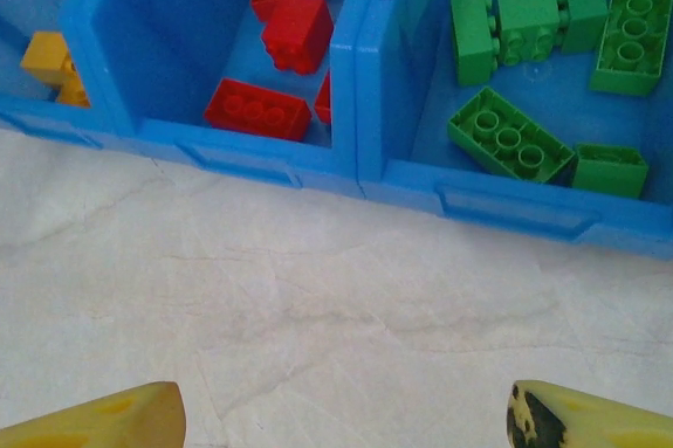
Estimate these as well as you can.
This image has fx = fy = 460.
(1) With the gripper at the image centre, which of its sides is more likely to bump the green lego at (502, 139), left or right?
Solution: right
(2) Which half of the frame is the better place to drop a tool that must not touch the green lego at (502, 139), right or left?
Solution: left
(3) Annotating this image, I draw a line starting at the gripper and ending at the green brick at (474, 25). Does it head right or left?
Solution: right
